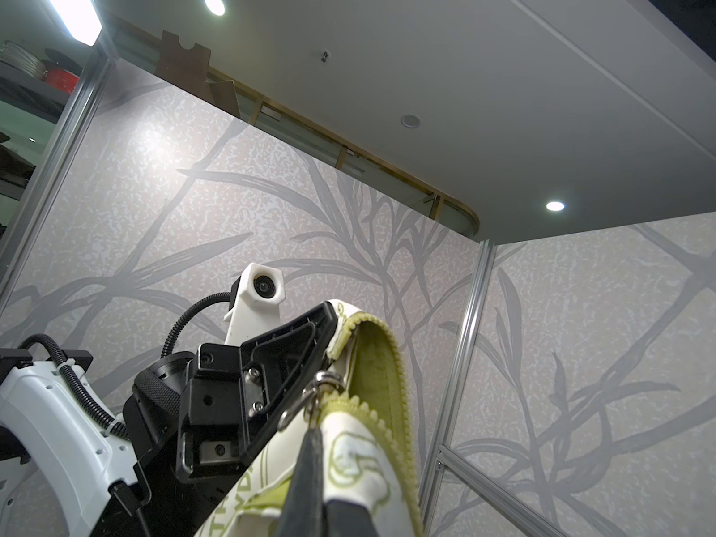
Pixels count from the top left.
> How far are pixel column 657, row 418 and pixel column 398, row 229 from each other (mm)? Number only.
564
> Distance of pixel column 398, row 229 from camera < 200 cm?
Yep
